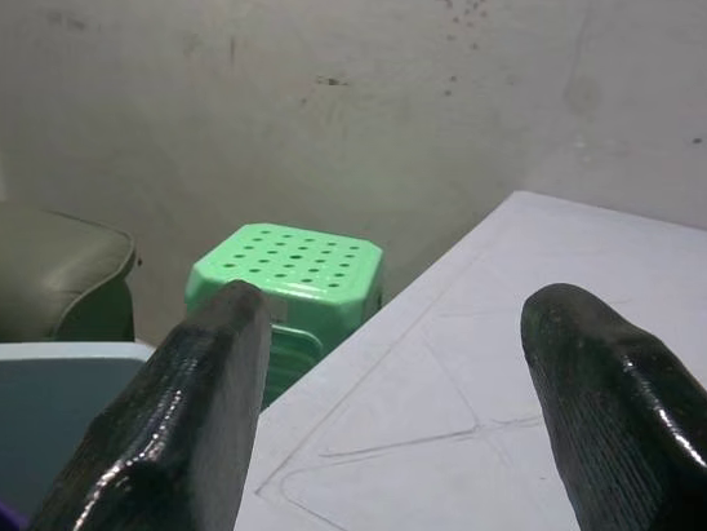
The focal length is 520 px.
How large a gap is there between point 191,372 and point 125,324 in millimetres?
917

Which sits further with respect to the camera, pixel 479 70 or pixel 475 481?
pixel 479 70

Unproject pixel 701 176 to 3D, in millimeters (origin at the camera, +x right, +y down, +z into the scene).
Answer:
(556, -142, 833)

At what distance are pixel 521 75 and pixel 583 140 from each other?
0.144 metres

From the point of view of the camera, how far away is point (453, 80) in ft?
2.842

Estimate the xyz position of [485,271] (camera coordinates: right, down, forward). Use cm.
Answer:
(11.8, 0.5, 46.6)

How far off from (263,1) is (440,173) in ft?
1.467

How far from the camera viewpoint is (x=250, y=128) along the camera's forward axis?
1.036m

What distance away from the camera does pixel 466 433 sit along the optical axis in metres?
0.243

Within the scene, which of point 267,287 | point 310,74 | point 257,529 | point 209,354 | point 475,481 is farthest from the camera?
point 310,74

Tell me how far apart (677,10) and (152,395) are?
39.28 inches

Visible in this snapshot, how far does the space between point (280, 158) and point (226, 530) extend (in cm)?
99.4

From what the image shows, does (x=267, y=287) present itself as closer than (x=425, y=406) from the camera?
No

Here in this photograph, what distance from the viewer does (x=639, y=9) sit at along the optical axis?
809mm

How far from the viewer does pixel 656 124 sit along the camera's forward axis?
0.828 m

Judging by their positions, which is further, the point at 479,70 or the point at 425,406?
the point at 479,70

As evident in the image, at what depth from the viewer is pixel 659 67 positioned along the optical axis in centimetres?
81.8

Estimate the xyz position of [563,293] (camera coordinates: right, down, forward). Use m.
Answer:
(0.039, 0.005, 0.096)

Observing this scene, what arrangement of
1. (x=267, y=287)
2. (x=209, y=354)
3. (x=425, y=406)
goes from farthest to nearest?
1. (x=267, y=287)
2. (x=425, y=406)
3. (x=209, y=354)

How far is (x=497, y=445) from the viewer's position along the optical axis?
0.238m

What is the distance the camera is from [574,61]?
82.3cm

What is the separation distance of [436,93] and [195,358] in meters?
0.879

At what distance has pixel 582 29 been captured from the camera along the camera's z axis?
0.815 metres
